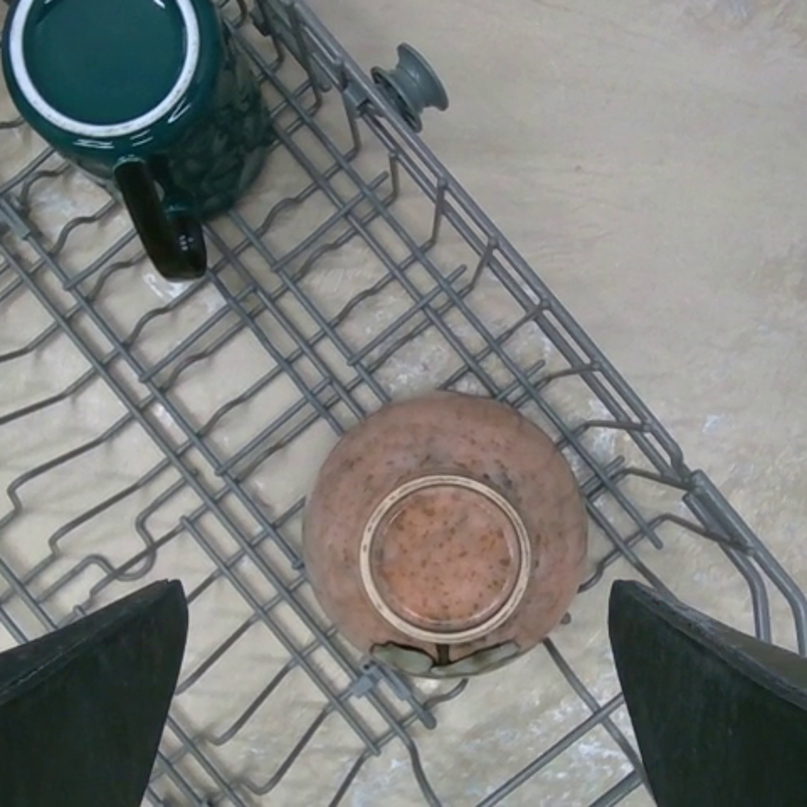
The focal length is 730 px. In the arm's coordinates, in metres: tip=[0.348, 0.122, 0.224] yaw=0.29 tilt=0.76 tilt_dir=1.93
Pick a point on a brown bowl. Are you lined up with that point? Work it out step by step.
Brown bowl: at (444, 516)
Going straight down, the gripper lands at: (416, 515)
Offset right in the picture ≈ 0.011 m
Offset up in the picture ≈ 0.000 m
Picture right, in the arm's axes = (cos(yaw), sin(yaw)) = (cos(0.29), sin(0.29)) = (0.958, 0.286)
Picture up, in the arm's axes = (-sin(yaw), cos(yaw)) = (-0.286, 0.958)
Move = offset right × picture right + offset up × picture up = 0.011 × (0.958, 0.286) + 0.000 × (-0.286, 0.958) = (0.011, 0.003) m
Goal = tip + move = (0.348, 0.122) + (0.011, 0.003) = (0.359, 0.125) m
Length of the move = √(0.011² + 0.003²) = 0.011 m
Lined up (within 0.02 m)? 0.011 < 0.02, so yes
